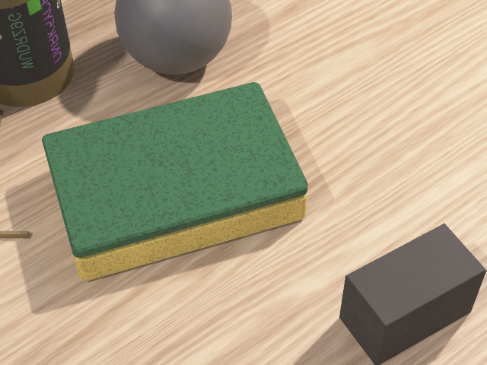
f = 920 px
* **true distance the block at (410, 293) to the surface at (281, 144):** 9.3 centimeters
* **distance from the surface at (99, 46) to the sponge at (173, 179):** 11.9 centimeters
* **true distance the surface at (417, 87) to the surface at (442, 217):** 7.9 centimeters
